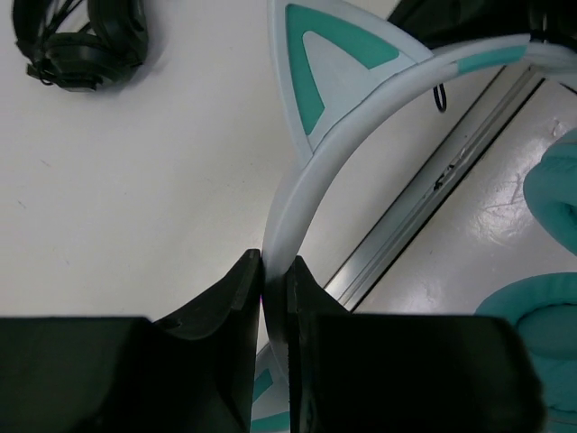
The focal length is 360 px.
Operator: Kindly provide the distance between the rail at pixel x=424, y=193 and the headband at pixel x=302, y=180. (Unit: cm)
Robot: I get 30.8 centimeters.
Operator: Kindly provide the distance between the spot at x=162, y=253 and the cat ear at pixel x=329, y=63. (Unit: cm)
Robot: I get 37.5 centimeters.
Operator: Kindly provide the distance between the spot at x=517, y=140 and the spot at x=385, y=91. (Unit: cm)
Robot: I get 33.9 centimeters.
Operator: Kindly provide the distance between the spot at x=162, y=289 and the spot at x=92, y=221. (Unit: cm)
Robot: I get 12.8 centimeters.
Operator: Kindly provide the distance between the spot at x=40, y=184 and the spot at x=456, y=173. (Unit: cm)
Robot: I get 51.7 centimeters.
Operator: How far is the headband at pixel x=302, y=180 from where the picture was taken in cm?
Robot: It's 12.1 centimeters away.
Operator: What's the distance to the cat ear at pixel x=329, y=63 from the camera position in cm?
Robot: 11.0 centimeters.
Operator: What's the difference between how far the spot at x=162, y=253 is and how far the spot at x=517, y=140 is from the camera in cm?
Robot: 6.2 centimeters.
